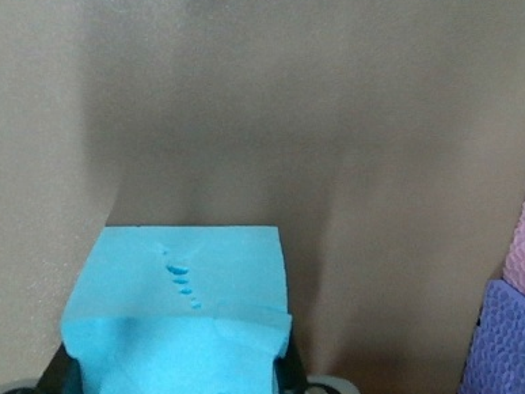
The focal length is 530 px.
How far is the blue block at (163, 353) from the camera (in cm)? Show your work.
Actual span ≈ 5.2 cm
Edges: (69, 353), (282, 353)
Span in the image = 282 - 69 = 213 px
Depth = focal length · actual span / span in the image = 530 · 5.2 / 213 = 12.9 cm
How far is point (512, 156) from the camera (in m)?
0.185
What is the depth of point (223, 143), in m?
0.181
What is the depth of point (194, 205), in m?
0.186
